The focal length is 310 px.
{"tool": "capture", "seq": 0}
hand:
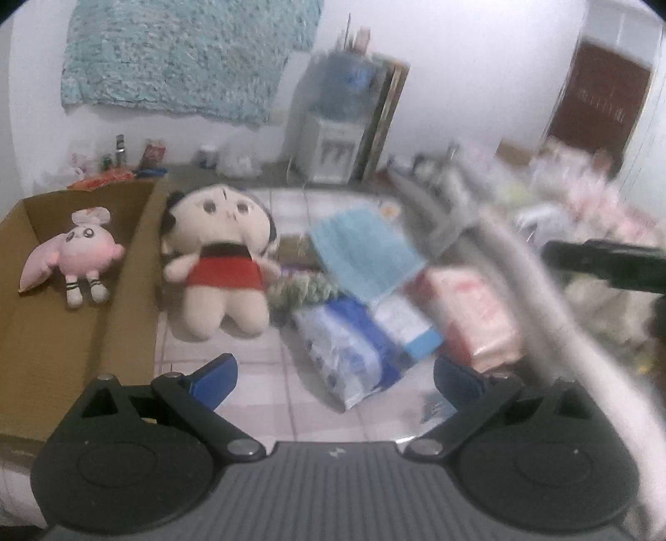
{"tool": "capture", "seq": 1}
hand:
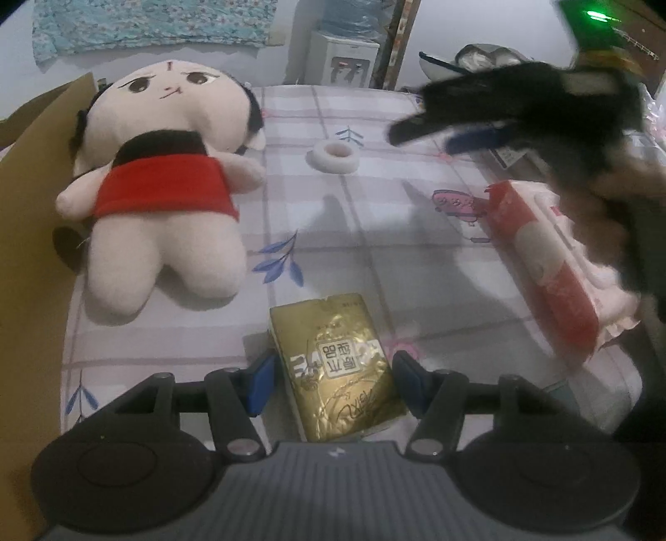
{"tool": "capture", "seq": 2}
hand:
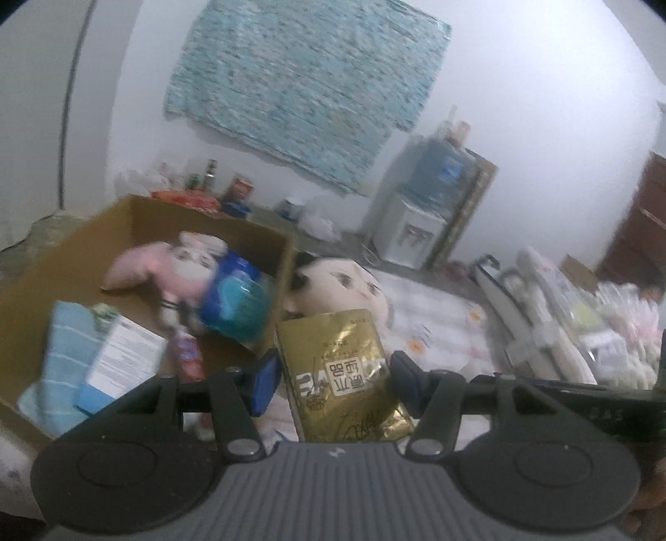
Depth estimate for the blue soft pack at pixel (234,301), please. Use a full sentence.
The range from the camera to the blue soft pack at pixel (234,301) is 354 millimetres.

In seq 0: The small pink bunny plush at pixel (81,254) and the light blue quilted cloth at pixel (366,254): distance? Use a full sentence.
From the small pink bunny plush at pixel (81,254) to the light blue quilted cloth at pixel (366,254) it is 408 millimetres.

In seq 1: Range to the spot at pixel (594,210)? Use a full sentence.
The spot at pixel (594,210) sits 135 millimetres from the camera.

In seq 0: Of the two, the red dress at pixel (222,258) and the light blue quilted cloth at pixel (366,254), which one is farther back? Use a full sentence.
Of the red dress at pixel (222,258) and the light blue quilted cloth at pixel (366,254), the one with the larger depth is the light blue quilted cloth.

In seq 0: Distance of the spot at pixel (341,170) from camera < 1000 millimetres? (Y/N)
N.

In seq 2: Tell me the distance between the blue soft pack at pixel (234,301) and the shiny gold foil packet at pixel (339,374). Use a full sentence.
The distance from the blue soft pack at pixel (234,301) to the shiny gold foil packet at pixel (339,374) is 255 millimetres.

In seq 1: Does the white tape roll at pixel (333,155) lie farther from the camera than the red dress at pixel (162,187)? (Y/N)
Y.

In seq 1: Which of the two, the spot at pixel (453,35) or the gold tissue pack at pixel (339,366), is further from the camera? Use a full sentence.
When the spot at pixel (453,35) and the gold tissue pack at pixel (339,366) are compared by camera distance, the farther is the spot at pixel (453,35).

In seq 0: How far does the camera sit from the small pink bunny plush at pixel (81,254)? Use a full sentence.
The depth of the small pink bunny plush at pixel (81,254) is 305 millimetres.

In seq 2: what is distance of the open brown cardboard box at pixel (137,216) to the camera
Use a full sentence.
The distance from the camera to the open brown cardboard box at pixel (137,216) comes out to 415 millimetres.

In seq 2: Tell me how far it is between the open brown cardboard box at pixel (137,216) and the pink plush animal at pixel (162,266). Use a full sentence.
The estimated distance from the pink plush animal at pixel (162,266) to the open brown cardboard box at pixel (137,216) is 140 millimetres.

